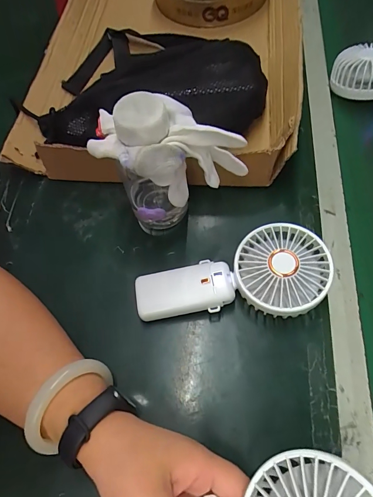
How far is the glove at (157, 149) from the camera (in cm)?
29.1
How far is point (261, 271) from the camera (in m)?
0.299
